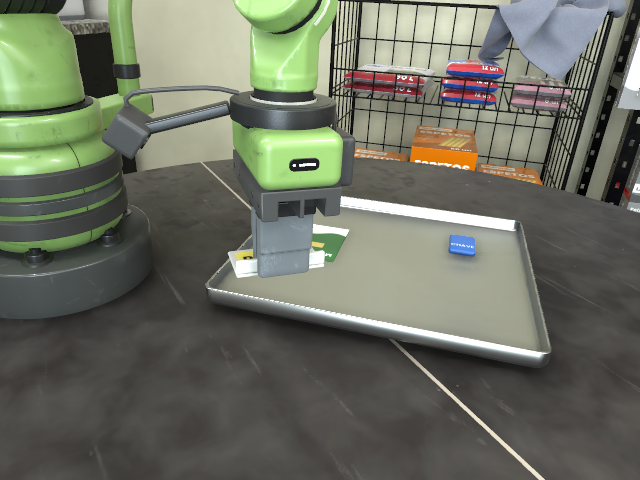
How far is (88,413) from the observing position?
343 millimetres

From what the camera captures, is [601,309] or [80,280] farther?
[601,309]

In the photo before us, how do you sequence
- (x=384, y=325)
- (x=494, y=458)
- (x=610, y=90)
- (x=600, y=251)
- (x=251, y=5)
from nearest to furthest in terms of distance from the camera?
(x=251, y=5) → (x=494, y=458) → (x=384, y=325) → (x=600, y=251) → (x=610, y=90)

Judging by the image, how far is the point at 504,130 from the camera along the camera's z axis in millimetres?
1430

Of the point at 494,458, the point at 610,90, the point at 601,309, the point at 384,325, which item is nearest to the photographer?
the point at 494,458

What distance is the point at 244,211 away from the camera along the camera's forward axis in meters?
0.668

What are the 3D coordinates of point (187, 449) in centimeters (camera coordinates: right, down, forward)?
(-8.6, 13.6, 32.0)

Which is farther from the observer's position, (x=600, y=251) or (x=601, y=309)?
(x=600, y=251)

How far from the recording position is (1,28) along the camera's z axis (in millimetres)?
378

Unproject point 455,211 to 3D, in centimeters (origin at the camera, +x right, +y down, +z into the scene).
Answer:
(19.3, -4.1, 70.1)

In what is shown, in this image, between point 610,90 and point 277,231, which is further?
point 610,90

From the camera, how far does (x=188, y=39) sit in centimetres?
157.6

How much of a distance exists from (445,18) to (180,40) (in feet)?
2.716

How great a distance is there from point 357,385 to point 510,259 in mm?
270

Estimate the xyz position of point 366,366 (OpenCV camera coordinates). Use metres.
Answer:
(0.038, 0.103, 0.399)

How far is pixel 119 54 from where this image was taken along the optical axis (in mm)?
583

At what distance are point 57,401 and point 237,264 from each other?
0.160 m

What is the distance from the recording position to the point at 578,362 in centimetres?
41.6

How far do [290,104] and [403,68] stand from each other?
43.04 inches

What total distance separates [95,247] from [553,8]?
99.4 cm

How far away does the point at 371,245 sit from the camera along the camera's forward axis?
570 mm

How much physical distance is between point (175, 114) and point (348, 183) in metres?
0.124

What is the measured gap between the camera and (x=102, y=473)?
0.302 meters
